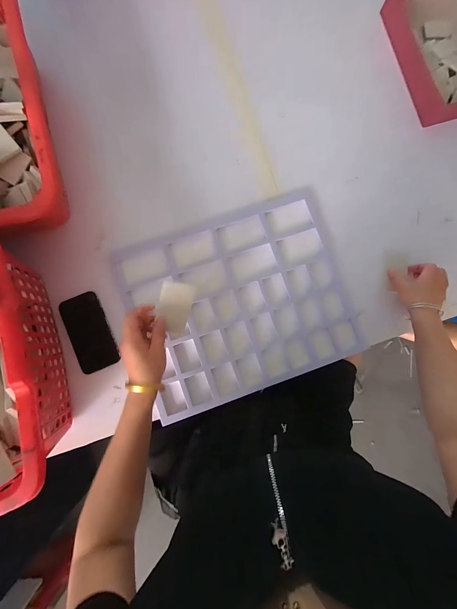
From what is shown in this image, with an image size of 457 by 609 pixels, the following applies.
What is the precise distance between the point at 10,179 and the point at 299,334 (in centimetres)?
56.5

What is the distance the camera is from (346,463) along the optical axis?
46.0cm

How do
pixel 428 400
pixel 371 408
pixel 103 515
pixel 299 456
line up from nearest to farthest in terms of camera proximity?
pixel 103 515, pixel 428 400, pixel 299 456, pixel 371 408

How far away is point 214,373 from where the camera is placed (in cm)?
49.9

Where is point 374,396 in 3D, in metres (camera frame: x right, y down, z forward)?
(0.662, 0.416, 1.178)

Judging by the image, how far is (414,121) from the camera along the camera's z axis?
1.931 feet

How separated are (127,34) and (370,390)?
1456mm

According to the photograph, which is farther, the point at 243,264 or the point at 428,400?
the point at 243,264

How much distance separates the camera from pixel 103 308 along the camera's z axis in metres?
0.51

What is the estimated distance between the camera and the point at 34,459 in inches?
12.59

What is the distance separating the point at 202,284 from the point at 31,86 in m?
0.42

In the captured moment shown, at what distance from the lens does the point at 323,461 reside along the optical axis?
465 mm

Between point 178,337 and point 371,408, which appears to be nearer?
point 178,337

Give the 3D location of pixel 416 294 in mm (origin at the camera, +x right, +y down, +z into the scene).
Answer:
(354, -18, 489)

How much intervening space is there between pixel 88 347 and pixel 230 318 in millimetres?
274

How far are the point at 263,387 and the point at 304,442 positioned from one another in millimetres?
123

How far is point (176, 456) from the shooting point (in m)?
0.49

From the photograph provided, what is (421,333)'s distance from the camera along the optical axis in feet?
1.42

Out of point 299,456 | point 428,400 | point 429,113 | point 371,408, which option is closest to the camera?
point 428,400

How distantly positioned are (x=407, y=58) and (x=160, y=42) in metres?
0.54

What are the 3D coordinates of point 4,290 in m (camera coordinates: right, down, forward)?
(-0.296, -0.018, 0.344)

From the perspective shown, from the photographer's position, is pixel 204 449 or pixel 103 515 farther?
pixel 204 449

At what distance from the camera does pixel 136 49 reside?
0.57 meters
